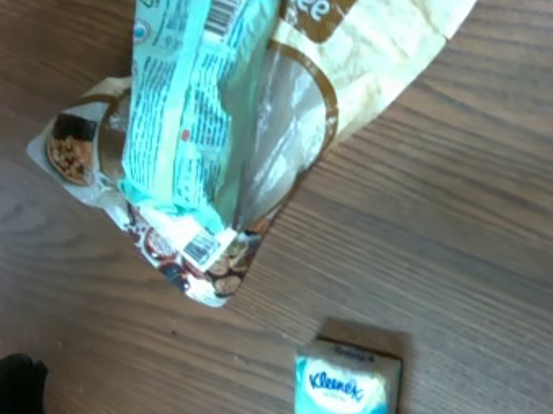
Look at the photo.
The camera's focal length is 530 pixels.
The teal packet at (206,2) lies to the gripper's left.
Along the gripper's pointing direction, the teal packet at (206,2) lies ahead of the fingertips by 175 mm.
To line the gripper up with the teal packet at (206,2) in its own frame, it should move 53 mm to the left and 50 mm up.
